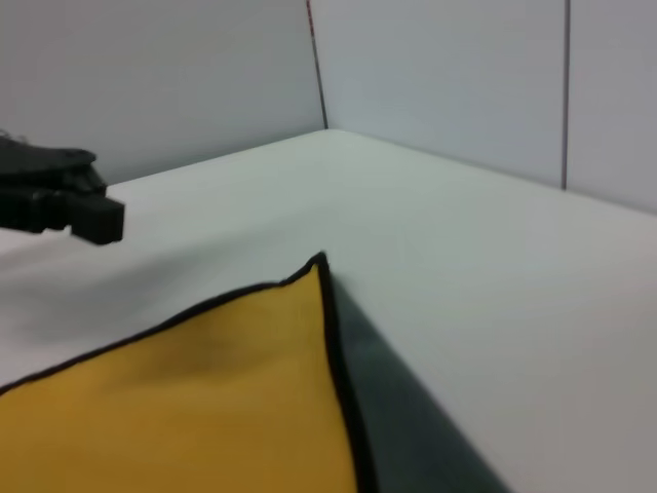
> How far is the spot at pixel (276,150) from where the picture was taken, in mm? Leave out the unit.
820
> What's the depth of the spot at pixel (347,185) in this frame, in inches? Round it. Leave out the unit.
26
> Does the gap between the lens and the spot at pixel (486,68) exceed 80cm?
no
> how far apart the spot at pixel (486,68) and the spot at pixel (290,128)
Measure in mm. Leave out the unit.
356
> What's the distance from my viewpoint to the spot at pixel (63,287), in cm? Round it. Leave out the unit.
49
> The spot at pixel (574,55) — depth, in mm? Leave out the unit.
487
